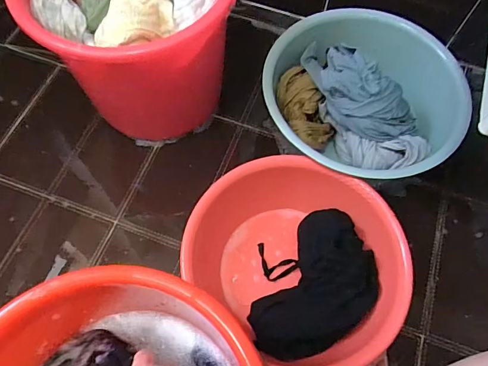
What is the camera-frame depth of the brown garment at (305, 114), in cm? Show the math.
Edge pixels: (281, 75), (327, 143)
Actual span across the line of sight ~ 16.3 cm
Apparent span = sqrt((327 - 281)**2 + (143 - 75)**2) = 82 px
Focal length ~ 390 px
Depth = focal length * actual span / apparent span = 390 * 16.3 / 82 = 77.5 cm
